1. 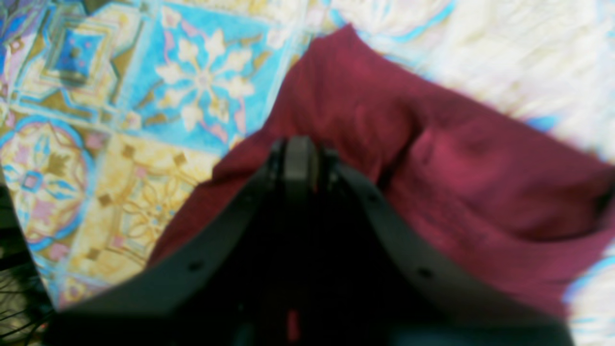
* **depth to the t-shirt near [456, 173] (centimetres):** 12.5
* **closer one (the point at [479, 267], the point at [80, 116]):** point at [479, 267]
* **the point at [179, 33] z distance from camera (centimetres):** 15.8
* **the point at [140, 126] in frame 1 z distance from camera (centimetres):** 15.8
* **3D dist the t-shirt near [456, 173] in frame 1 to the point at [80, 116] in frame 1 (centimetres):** 21.8
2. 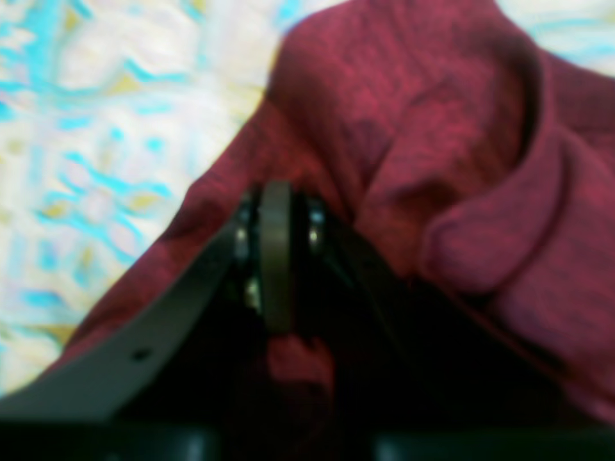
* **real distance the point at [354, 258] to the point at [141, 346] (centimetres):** 5.0
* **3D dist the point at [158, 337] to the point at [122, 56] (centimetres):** 16.8
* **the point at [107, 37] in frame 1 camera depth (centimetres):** 16.2
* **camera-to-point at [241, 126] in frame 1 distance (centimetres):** 15.2
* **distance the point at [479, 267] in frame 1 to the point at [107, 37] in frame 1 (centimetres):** 24.6
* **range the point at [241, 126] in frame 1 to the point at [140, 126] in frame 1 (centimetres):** 6.2
